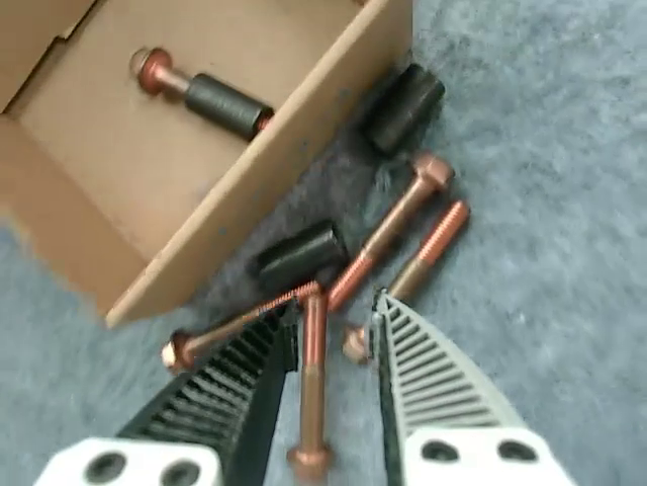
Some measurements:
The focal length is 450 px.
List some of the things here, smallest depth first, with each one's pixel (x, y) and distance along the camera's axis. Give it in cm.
- copper bolt: [433, 174]; 17.3 cm
- copper bolt: [410, 277]; 18.0 cm
- copper bolt: [310, 460]; 18.3 cm
- black cylindrical sleeve: [218, 102]; 19.0 cm
- copper bolt: [180, 353]; 19.7 cm
- copper bolt: [154, 71]; 19.8 cm
- cardboard box: [129, 196]; 21.7 cm

